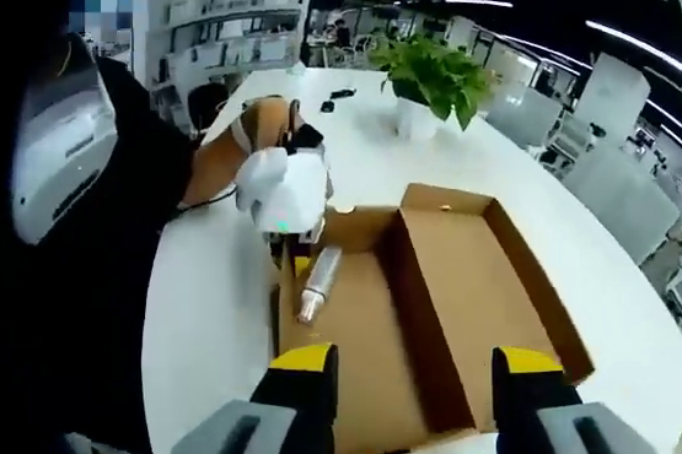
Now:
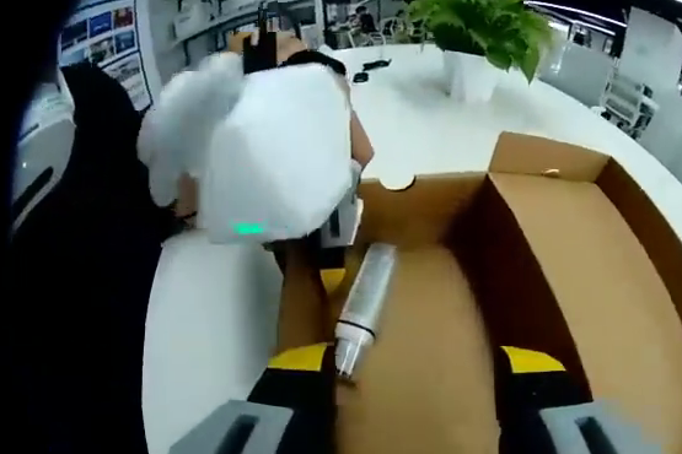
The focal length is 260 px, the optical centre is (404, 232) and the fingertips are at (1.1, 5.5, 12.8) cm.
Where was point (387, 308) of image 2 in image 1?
[333, 287]
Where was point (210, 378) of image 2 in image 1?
[205, 346]
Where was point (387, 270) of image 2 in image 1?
[336, 263]
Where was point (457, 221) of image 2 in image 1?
[382, 236]
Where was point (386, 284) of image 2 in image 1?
[335, 271]
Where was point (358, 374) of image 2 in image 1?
[313, 323]
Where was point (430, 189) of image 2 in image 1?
[364, 215]
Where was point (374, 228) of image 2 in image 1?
[330, 235]
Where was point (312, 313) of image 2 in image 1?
[290, 281]
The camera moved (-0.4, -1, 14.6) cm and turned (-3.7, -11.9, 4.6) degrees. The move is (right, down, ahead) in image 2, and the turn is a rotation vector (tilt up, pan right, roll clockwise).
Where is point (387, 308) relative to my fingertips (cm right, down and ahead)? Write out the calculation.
In image 1: (333, 287)
Lens distortion: small
Corrected for the turn = (333, 287) rotated by (3.7, 11.9, -4.6) degrees = (393, 271)
Shift in y = 271 − 308 = -37 px
Pixels from centre = 271 − 232 = 39 px
Depth = (focal length × move down − pixels from centre × move ahead) / shift = (260 × (-1) − 39 × 14.6) / (-37) = (-260 − 569.4) / (-37) = -829.4 / (-37) = 22.4 cm
Right of the camera ≈ -1.5 cm
Down from the camera ≈ 6.8 cm
Offset = (right, down, depth) − fingertips = (-1.5, 6.8, 22.4) − (1.1, 5.5, 12.8) = (-2.6, 1.3, 9.6) cm
Between the fingers? no
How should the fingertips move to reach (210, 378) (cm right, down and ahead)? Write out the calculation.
In image 1: (205, 346)
Lens distortion: too large to triangulate
Depth ≈ 16.1 cm
Right of the camera ≈ -18.0 cm
Down from the camera ≈ 13.5 cm
Offset = (right, down, depth) − fingertips = (-18.0, 13.5, 16.1) − (1.1, 5.5, 12.8) = (-19.1, 8.0, 3.3) cm
Between the fingers? no
